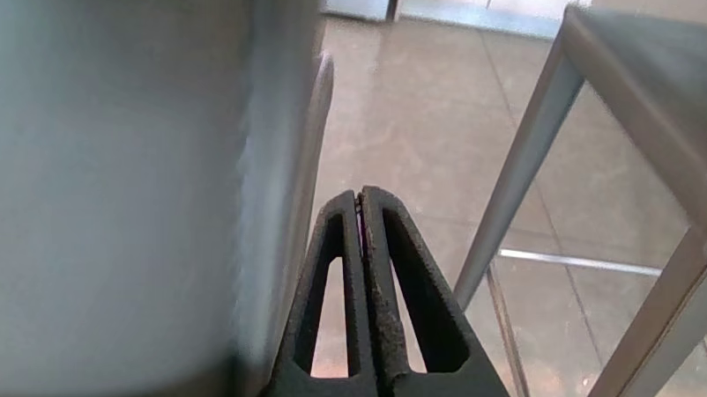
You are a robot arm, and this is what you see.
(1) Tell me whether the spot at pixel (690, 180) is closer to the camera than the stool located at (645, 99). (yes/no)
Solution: yes
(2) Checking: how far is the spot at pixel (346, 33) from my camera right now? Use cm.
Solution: 211.6 cm
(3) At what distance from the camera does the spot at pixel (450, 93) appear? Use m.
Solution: 1.845 m
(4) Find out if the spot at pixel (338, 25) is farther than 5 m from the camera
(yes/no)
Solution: no
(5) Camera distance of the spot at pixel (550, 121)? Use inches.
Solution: 29.9 in
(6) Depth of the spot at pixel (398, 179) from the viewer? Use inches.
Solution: 55.5 in
